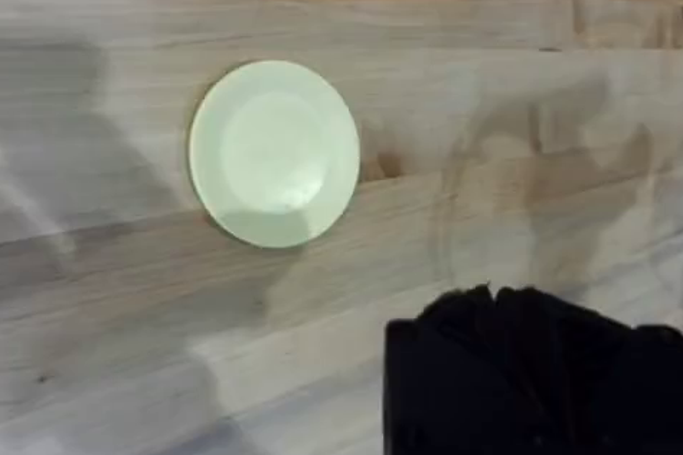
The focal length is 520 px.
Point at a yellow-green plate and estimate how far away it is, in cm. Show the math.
Pixel: (275, 153)
Edge pixels: (273, 61), (273, 246)
Apparent span = 246 - 61 = 185 px
Actual span ≈ 11.4 cm
Distance from the camera = focal length · actual span / apparent span = 520 · 11.4 / 185 = 32.0 cm
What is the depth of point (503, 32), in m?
0.431
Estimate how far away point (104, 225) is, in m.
0.283
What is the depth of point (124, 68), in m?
0.277
